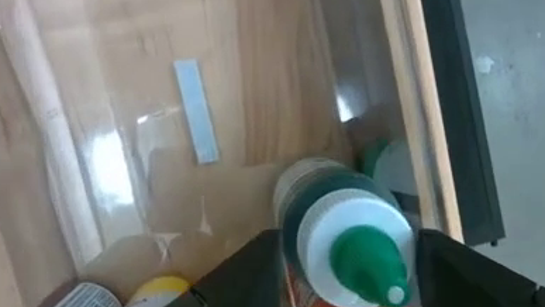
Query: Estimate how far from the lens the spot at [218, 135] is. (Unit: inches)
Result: around 8.0 in
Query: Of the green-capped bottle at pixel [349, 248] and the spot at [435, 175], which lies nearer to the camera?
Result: the green-capped bottle at pixel [349, 248]
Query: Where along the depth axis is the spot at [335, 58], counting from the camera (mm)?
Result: around 201 mm
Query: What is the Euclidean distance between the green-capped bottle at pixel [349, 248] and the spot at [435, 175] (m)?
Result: around 0.114 m
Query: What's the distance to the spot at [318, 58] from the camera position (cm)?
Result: around 20.2 cm
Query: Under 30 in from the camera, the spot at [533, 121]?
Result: no
